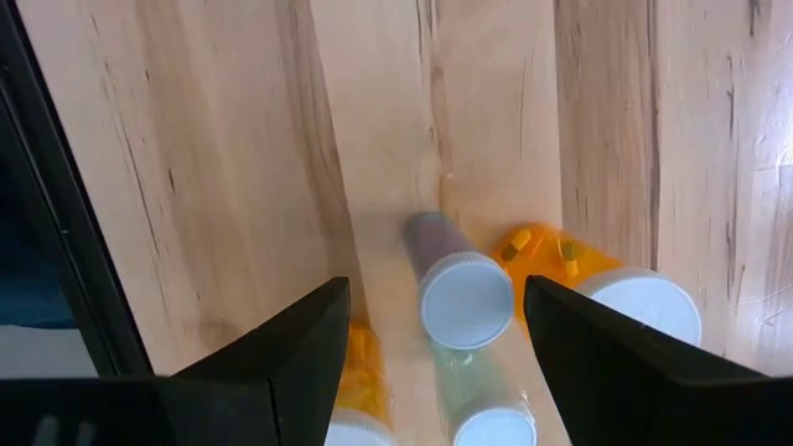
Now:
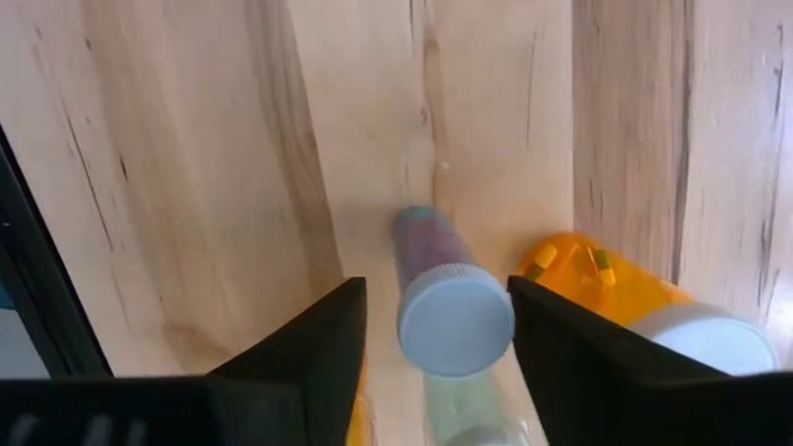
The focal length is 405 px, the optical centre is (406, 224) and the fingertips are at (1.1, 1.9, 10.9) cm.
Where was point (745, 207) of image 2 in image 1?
[711, 209]
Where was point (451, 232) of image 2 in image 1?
[457, 232]
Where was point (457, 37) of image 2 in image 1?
[460, 65]
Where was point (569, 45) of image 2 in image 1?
[554, 72]
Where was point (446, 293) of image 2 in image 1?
[456, 275]
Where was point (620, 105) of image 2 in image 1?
[599, 123]
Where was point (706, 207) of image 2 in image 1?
[678, 210]
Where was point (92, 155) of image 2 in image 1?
[145, 169]
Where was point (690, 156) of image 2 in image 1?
[661, 166]
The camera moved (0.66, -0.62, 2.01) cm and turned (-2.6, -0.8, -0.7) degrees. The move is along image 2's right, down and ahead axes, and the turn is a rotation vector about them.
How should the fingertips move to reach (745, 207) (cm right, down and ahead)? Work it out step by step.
Match in image 1: (711, 209)
Lens distortion: small
Corrected for the turn = (711, 209) rotated by (2.6, 0.8, 0.7) degrees = (721, 194)
Disparity in x = 721 - 745 = -24 px
Pixels from centre = 721 - 406 = 315 px
Depth = (focal length * move right - pixels from centre * move ahead) / disparity = (405 * 0.66 - 315 * 2.01) / (-24) = (267.3 - 633.15) / (-24) = -365.85 / (-24) = 15.2 cm
Right of the camera = (x - centre x) * depth / focal length = (745 - 406) * 15.2 / 405 = 12.7 cm
Down from the camera = (y - centre y) * depth / focal length = (207 - 224) * 15.2 / 405 = -0.6 cm
From the fingertips = (right, down, depth) - fingertips = (12.7, -0.6, 15.2) - (1.1, 1.9, 10.9) = (11.6, -2.5, 4.3) cm
If I closed now, would that point be between the fingertips? no
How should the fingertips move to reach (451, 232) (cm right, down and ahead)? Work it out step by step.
Match in image 1: (457, 232)
Lens distortion: small
Corrected for the turn = (457, 232) rotated by (2.6, 0.8, 0.7) degrees = (463, 214)
Disparity in y = 214 - 232 = -18 px
Pixels from centre = 214 - 224 = -10 px
Depth = (focal length * move down - pixels from centre * move ahead) / disparity = (405 * (-0.62) - (-10) * 2.01) / (-18) = (-251.1 - (-20.1)) / (-18) = -231 / (-18) = 12.8 cm
Right of the camera = (x - centre x) * depth / focal length = (451 - 406) * 12.8 / 405 = 1.4 cm
Down from the camera = (y - centre y) * depth / focal length = (232 - 224) * 12.8 / 405 = 0.3 cm
From the fingertips = (right, down, depth) - fingertips = (1.4, 0.3, 12.8) - (1.1, 1.9, 10.9) = (0.3, -1.6, 1.9) cm
If I closed now, would that point be between the fingertips? no
